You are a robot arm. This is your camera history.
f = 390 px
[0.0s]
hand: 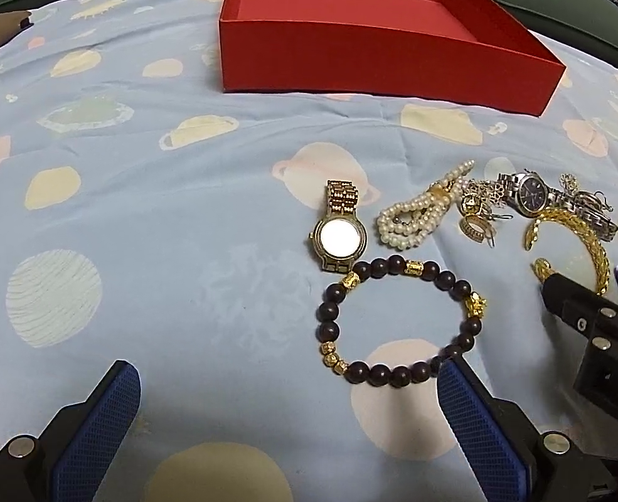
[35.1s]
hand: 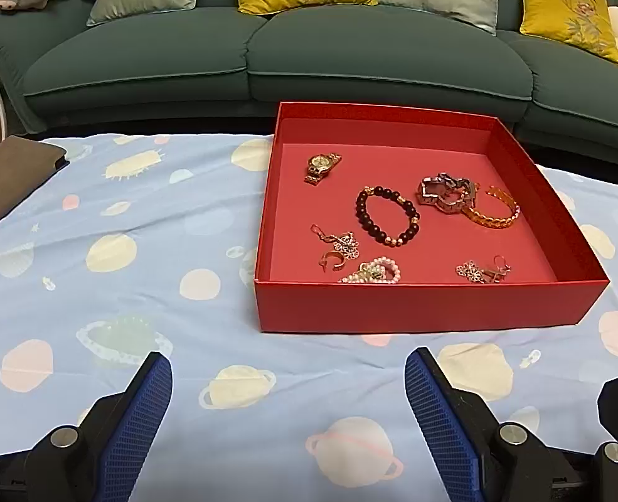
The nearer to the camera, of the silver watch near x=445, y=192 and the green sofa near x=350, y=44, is the silver watch.
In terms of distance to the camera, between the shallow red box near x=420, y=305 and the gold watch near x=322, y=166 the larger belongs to the gold watch.
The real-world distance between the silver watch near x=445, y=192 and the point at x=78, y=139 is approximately 44.4 cm.
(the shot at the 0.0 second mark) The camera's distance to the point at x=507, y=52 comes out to 20.4 cm.
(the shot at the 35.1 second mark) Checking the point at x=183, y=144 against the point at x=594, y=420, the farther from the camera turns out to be the point at x=183, y=144.
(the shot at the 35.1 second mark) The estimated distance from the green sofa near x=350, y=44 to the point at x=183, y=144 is 58.8 cm.
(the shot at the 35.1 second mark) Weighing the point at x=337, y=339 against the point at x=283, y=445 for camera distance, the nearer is the point at x=283, y=445.
